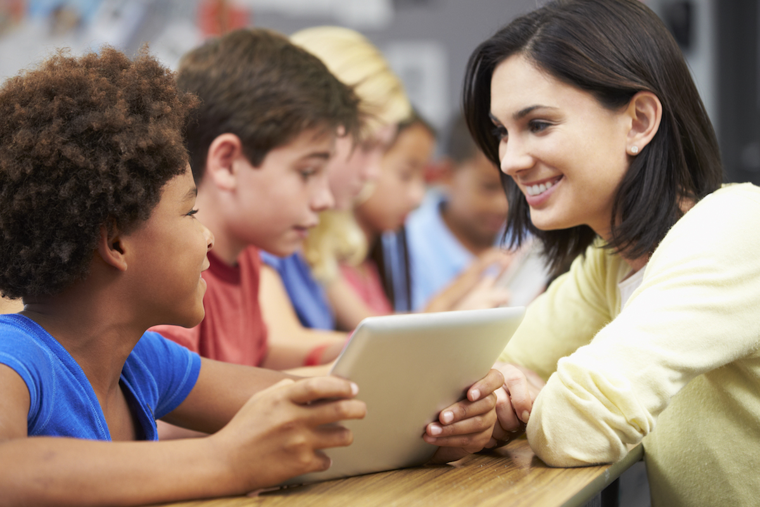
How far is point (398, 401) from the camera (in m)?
1.537
